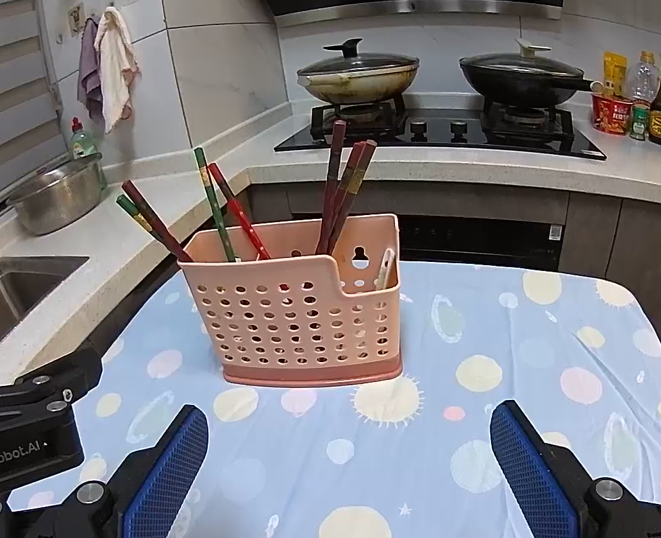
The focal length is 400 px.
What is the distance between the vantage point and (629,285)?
0.709 m

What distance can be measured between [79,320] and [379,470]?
0.417m

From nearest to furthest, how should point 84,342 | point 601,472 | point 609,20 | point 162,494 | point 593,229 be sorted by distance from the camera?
1. point 162,494
2. point 601,472
3. point 84,342
4. point 593,229
5. point 609,20

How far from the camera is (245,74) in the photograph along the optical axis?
1046 mm

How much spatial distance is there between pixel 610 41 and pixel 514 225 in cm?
81.5

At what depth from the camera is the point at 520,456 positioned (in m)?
0.081

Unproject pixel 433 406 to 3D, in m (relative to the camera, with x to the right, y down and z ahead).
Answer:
(0.092, 0.123, 0.335)

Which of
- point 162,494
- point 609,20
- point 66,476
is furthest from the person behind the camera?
point 609,20

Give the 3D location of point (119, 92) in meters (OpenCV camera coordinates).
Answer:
(-0.497, -0.423, 0.777)

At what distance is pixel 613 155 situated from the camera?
71.0 cm

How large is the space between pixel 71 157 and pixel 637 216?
1.459 meters

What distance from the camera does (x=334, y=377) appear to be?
37.2cm

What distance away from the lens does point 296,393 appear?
14.59 inches

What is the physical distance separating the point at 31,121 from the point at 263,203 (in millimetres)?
746

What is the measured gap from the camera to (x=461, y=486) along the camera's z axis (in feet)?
0.862

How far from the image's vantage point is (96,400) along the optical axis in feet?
1.252

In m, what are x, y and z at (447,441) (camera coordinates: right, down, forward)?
(0.097, 0.143, 0.300)

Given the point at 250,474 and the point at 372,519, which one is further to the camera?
the point at 250,474

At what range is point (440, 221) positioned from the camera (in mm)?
796

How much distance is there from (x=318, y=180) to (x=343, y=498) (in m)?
0.650

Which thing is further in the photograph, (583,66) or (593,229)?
(583,66)

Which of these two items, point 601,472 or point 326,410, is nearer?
point 601,472

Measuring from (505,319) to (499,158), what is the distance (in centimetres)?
42.2
